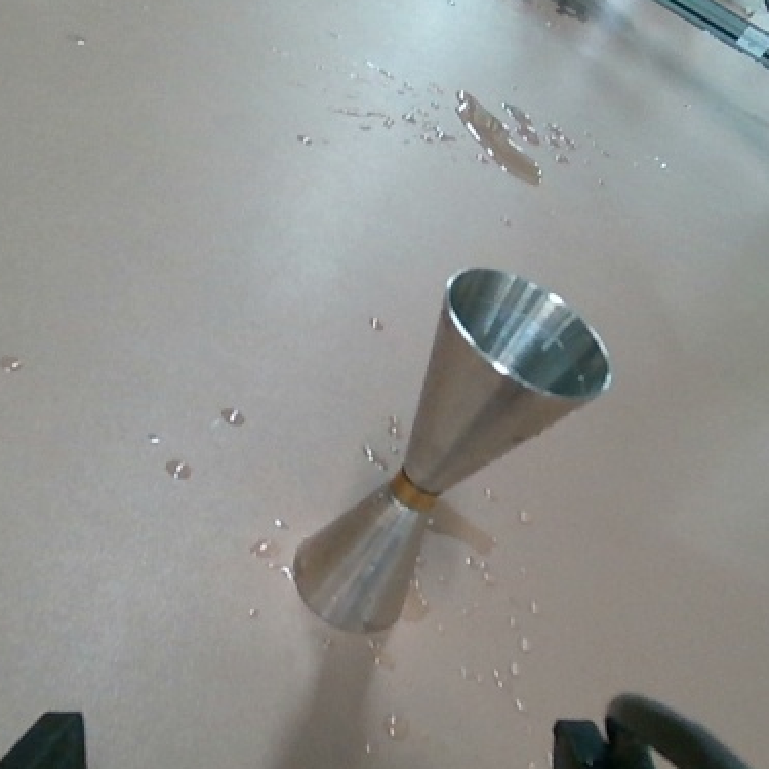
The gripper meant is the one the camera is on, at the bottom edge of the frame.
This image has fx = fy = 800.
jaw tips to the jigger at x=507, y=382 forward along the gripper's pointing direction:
3cm
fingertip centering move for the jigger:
right: 4cm and up: 8cm
